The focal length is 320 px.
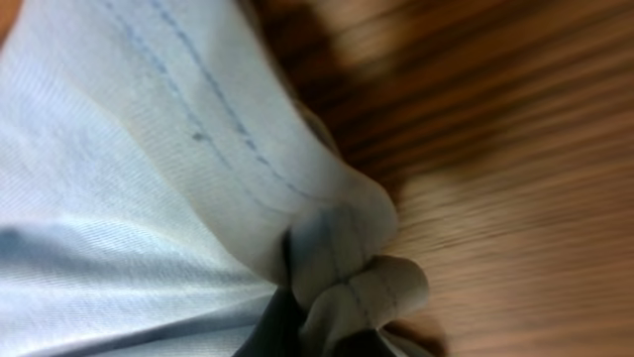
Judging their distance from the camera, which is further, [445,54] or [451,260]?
[451,260]

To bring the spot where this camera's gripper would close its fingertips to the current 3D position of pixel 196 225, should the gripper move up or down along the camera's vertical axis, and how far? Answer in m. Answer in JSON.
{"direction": "up", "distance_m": 0.022}

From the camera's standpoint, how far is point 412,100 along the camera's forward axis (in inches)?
2.75

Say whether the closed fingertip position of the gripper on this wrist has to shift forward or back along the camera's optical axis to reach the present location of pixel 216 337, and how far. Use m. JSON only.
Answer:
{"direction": "forward", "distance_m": 0.024}

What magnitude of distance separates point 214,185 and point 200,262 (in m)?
0.03

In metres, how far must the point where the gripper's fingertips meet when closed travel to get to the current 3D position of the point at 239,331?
0.04

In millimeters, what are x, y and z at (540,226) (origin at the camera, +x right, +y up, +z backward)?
(57, -12, -80)

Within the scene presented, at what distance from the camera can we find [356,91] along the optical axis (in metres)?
0.07

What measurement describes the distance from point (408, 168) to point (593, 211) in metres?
0.04

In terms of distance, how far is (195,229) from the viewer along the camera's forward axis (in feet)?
0.29

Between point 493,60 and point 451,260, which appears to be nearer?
point 493,60

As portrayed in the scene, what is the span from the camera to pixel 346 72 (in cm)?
6.9

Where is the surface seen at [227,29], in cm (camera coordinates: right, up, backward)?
(-1.7, 3.0, -6.4)

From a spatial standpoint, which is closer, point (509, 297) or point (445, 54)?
point (445, 54)

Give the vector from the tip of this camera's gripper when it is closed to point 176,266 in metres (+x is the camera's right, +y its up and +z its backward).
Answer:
(-0.042, 0.008, -0.002)

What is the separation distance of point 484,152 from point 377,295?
0.04 m

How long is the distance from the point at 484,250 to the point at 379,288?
0.101 feet

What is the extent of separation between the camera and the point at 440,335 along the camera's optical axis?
0.11 meters

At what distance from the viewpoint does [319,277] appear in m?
0.08

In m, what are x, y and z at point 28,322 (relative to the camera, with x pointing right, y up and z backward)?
(-0.108, -0.055, -0.121)

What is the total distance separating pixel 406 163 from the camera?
3.05 inches

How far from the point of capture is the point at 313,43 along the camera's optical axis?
6.7 centimetres

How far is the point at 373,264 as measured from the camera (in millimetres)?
88

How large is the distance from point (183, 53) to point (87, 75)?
0.081ft

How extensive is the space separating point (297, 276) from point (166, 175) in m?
0.04
